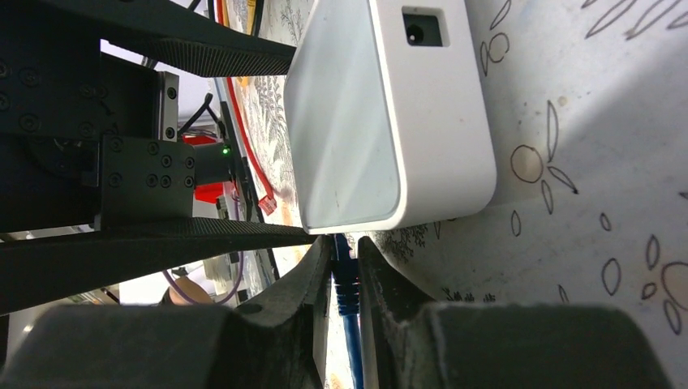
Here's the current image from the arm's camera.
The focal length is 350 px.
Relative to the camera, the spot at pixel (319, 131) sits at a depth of 114 millimeters.
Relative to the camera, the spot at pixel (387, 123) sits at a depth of 71 millimeters.
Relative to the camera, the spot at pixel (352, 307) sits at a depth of 134 millimeters.
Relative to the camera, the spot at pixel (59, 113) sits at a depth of 125 millimeters.
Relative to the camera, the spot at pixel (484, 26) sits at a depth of 79 millimeters.
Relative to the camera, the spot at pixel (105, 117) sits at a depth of 148 millimeters.
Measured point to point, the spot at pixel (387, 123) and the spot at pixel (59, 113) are 125 millimeters apart.
